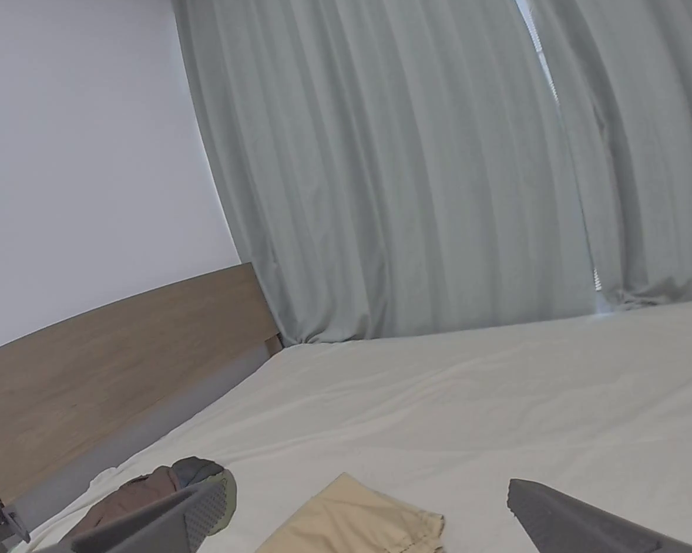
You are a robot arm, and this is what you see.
I'd like to know the distance between the spot at x=216, y=73 and the spot at x=140, y=447. Use centimeters. Format: JSON
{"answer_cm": 170.6}
How far into the scene is the spot at x=523, y=79, counting from the camera? Use centimeters. Format: JSON
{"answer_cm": 85.7}
Say which is nearer to the lens: the spot at x=216, y=73 or the spot at x=140, y=447. Format: JSON
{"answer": "spot at x=140, y=447"}
Tell me if the spot at x=149, y=253 is beyond 200 cm from the camera. Format: JSON
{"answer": false}
Please tell me the depth of the spot at x=456, y=289 as seen from the camera. Use centimeters. Format: JSON
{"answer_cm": 113.6}
How far from the camera would you say the spot at x=389, y=360 is? Use centimeters. Format: JSON
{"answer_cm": 102.2}
